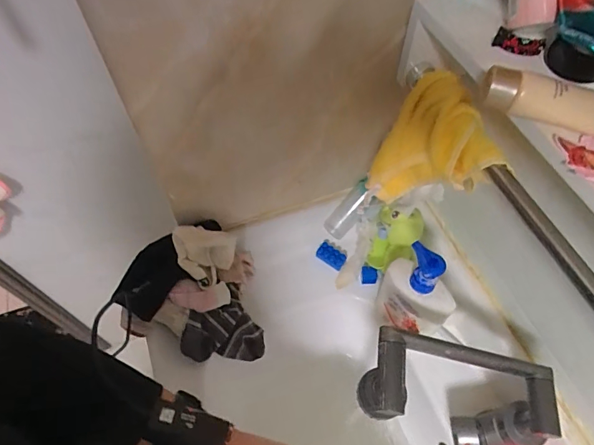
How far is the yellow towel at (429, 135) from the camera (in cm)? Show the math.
Edges: (366, 185), (484, 126)
Actual size ≈ 14.3 cm
Size in the image = sqrt((484 - 366)^2 + (185 - 126)^2) = 132 px
Focal length ≈ 420 px
Distance from the camera = focal length * actual size / size in the image = 420 * 14.3 / 132 = 45.5 cm
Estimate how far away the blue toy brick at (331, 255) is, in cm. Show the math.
Edges: (319, 246), (344, 263)
Actual size ≈ 5.1 cm
Size in the image = sqrt((344 - 319)^2 + (263 - 246)^2) = 30 px
Distance from the camera = focal length * actual size / size in the image = 420 * 5.1 / 30 = 71.4 cm
